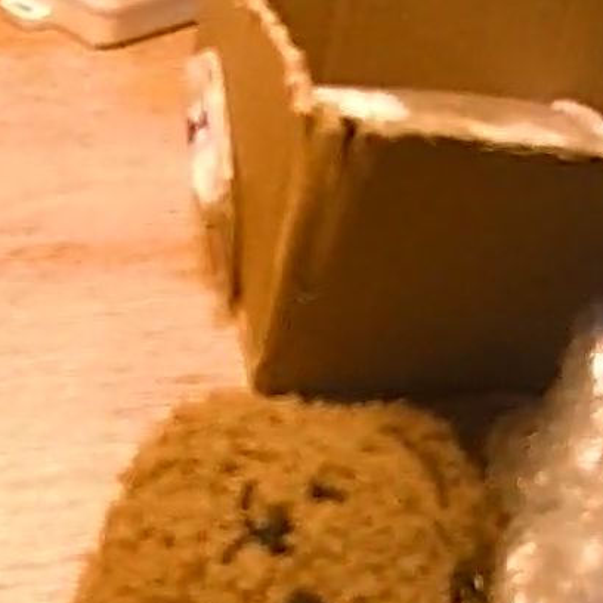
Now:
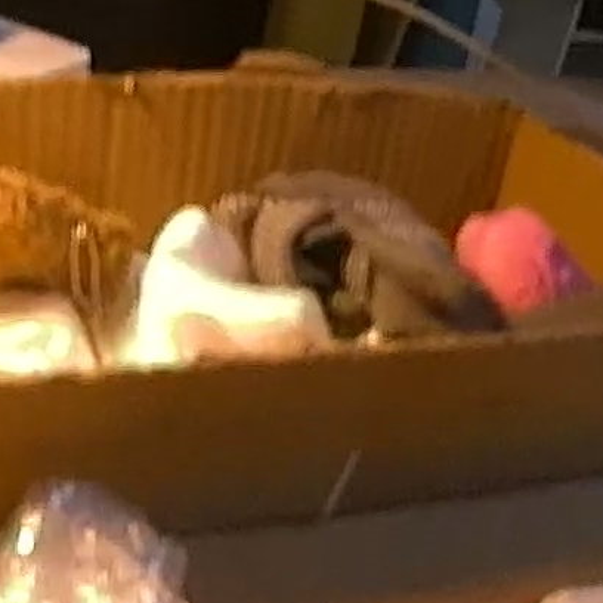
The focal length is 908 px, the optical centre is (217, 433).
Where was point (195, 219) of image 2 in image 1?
out of view
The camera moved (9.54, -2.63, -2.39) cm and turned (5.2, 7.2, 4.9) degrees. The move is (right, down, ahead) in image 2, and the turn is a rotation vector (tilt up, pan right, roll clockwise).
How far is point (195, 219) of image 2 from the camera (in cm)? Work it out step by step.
Same point in image 1: out of view, so can't triangulate
Estimated depth: about 23.3 cm
